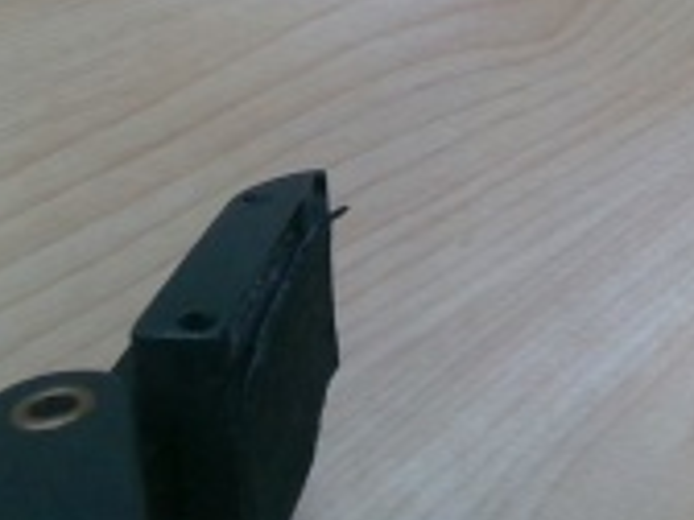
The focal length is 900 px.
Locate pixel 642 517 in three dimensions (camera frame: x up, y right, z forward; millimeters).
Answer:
(-45, 51, 153)

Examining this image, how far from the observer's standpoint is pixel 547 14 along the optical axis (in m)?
0.215

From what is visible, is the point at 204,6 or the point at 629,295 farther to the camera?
the point at 204,6

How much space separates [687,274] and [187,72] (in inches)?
4.75

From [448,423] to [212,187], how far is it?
0.071 metres

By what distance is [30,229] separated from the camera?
0.192 m

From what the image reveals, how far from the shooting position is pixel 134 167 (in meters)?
0.198

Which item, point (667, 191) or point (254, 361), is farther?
point (667, 191)

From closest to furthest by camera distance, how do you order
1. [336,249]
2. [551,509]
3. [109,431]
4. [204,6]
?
[109,431] < [551,509] < [336,249] < [204,6]

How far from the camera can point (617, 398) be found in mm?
164

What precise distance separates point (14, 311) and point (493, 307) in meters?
0.092

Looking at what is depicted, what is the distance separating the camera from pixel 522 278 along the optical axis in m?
0.178

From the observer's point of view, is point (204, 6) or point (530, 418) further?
point (204, 6)

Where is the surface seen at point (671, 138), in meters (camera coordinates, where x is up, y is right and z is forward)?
(0.027, 0.073, 0.193)

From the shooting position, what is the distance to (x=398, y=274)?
0.592 ft

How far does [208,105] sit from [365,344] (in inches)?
2.74

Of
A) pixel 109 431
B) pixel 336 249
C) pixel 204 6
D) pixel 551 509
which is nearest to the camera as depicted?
pixel 109 431

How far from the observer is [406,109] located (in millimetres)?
202

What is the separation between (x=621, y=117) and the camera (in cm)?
19.7

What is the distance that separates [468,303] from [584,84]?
64 millimetres

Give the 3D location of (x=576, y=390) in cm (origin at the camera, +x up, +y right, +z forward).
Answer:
(-2.4, 4.3, 16.5)

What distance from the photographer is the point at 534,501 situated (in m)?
0.156

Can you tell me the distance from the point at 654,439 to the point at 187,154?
11.3 centimetres
